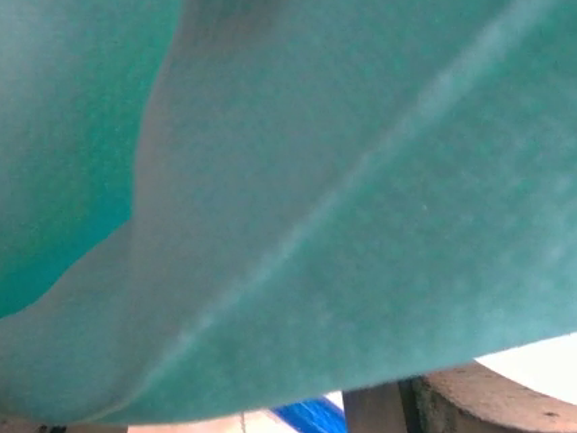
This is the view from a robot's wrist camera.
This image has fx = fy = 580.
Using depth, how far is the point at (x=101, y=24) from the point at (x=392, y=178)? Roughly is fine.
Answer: 6 cm.
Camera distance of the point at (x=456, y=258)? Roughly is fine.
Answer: 7 cm.
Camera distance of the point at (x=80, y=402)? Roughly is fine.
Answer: 8 cm.
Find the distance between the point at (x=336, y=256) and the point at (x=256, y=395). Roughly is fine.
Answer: 2 cm.
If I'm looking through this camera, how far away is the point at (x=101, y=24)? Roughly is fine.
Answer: 9 cm.
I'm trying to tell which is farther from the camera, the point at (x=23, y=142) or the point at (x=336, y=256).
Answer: The point at (x=23, y=142).
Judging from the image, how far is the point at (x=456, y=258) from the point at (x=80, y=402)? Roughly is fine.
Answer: 5 cm.
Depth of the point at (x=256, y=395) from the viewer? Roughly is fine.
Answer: 8 cm.
